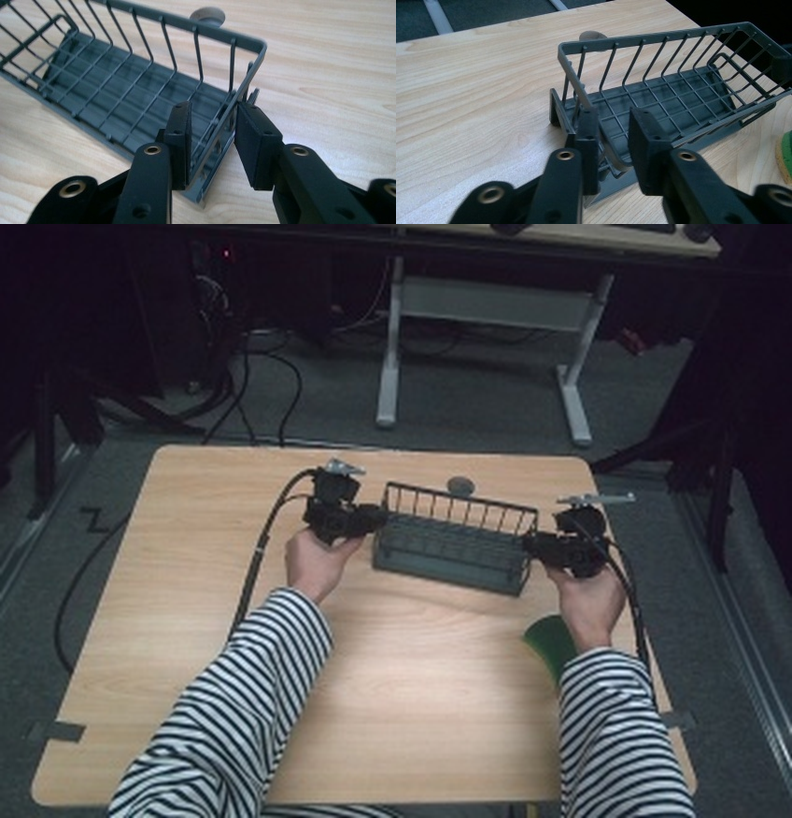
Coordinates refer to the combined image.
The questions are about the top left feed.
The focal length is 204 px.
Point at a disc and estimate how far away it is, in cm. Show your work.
Pixel: (208, 17)
Edges: (195, 11), (224, 19)
Apparent span = √((224 - 195)² + (19 - 11)²) = 30 px
True span ≈ 4.4 cm
Distance = focal length · true span / apparent span = 204 · 4.4 / 30 = 29.9 cm
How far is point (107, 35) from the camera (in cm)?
23.4
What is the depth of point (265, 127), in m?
0.078
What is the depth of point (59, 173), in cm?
20.0
